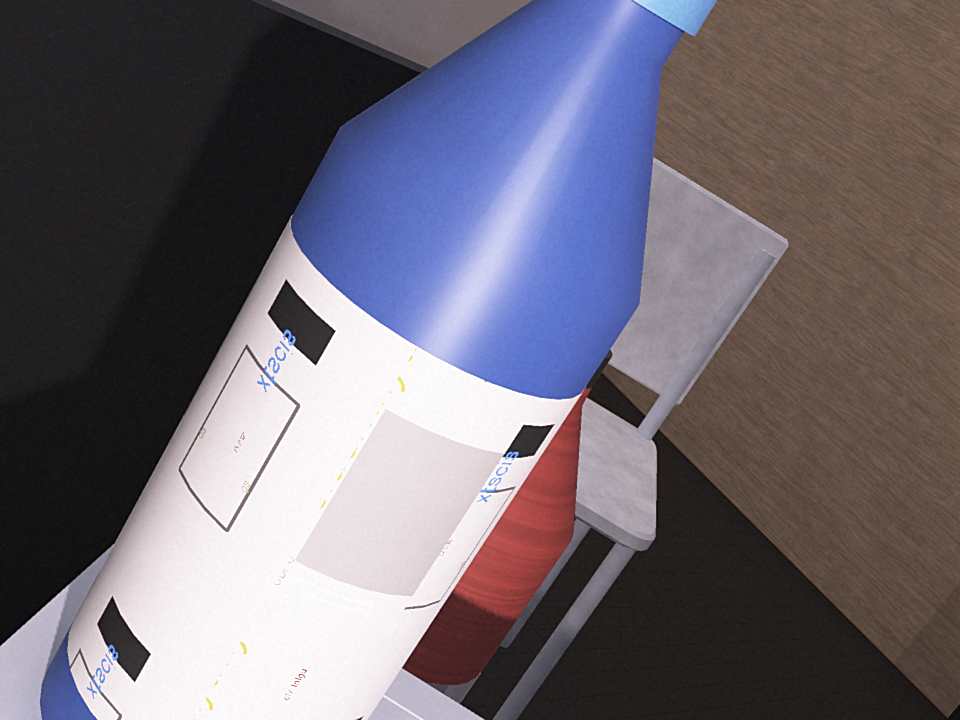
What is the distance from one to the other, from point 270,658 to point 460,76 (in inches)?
4.52

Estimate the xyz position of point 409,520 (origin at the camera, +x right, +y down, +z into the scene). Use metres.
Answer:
(-0.013, 0.030, 0.236)

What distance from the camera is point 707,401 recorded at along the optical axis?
145.63 inches

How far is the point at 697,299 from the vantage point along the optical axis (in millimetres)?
2026

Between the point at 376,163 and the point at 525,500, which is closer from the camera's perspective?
the point at 376,163

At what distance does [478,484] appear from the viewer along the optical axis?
0.238 meters

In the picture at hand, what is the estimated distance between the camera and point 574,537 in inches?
84.83

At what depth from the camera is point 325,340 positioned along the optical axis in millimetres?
227

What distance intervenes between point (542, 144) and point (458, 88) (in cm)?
1.9

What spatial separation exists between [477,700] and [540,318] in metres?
1.905

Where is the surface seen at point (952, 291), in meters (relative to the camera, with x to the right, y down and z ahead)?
(1.193, -0.173, 3.229)

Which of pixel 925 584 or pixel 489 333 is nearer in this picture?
pixel 489 333

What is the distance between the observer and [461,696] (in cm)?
57.2

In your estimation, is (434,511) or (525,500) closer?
(434,511)

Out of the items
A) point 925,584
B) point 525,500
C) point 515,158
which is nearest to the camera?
point 515,158

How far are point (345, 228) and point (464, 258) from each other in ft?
0.077

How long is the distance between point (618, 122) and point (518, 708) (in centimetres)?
169.3

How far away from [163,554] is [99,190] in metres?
0.381

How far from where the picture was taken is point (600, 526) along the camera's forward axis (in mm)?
1726

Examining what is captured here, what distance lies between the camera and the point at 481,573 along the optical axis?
20.73 inches

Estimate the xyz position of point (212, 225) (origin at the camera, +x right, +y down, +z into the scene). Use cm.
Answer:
(-13.4, -6.7, 64.0)

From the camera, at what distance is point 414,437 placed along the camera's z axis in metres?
0.228

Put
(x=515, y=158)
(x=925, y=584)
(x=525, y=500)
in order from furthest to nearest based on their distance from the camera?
(x=925, y=584) > (x=525, y=500) > (x=515, y=158)
